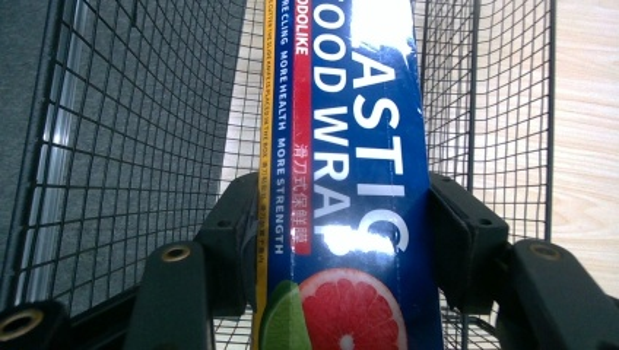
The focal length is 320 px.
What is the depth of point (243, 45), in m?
0.333
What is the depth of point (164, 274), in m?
0.061
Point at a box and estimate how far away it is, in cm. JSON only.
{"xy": [346, 288], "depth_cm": 7.8}
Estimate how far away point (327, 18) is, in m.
0.097
